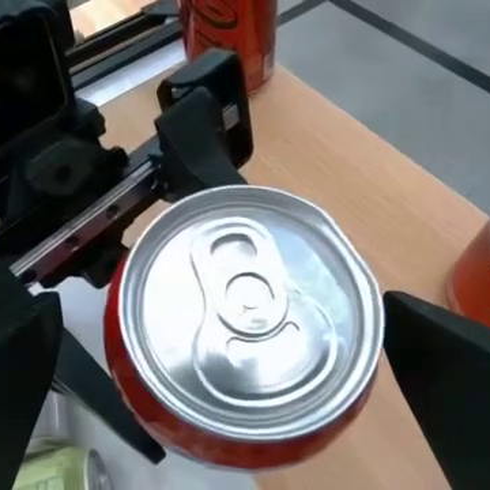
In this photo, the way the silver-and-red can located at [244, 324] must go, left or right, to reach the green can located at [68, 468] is left.
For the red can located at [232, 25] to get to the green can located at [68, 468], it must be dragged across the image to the left.
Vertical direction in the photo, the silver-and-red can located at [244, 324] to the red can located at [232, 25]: up.
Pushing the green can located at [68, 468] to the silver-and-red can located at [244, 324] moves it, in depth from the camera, closer
